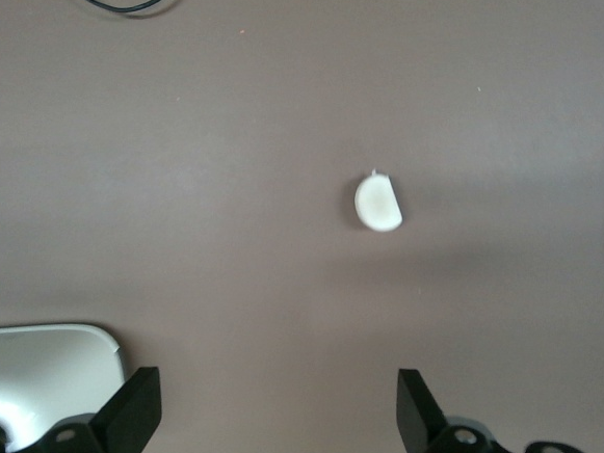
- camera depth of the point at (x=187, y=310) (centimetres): 49
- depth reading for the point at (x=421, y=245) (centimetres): 49
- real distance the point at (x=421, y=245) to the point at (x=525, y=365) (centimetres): 21
